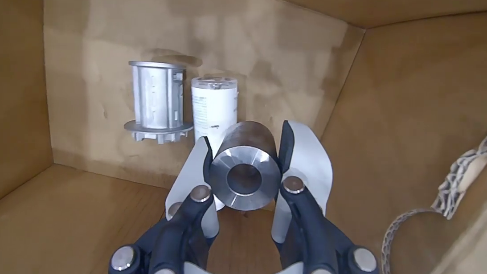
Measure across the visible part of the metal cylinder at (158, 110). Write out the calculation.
Physical span ≈ 6.0 cm
Opposite edges: (157, 141), (162, 63)
Span in pixels = √((162 − 157)² + (141 − 63)²) = 78 px
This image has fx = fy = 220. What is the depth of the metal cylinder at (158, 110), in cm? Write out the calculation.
Depth = focal length × physical span / span in pixels = 220 × 6.0 / 78 = 16.9 cm
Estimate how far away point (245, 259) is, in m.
0.204
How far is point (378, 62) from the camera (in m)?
0.168
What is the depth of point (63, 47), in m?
0.185
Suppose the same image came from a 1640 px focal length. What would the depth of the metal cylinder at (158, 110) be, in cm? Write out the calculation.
Depth = focal length × physical span / span in pixels = 1640 × 6.0 / 78 = 126.2 cm
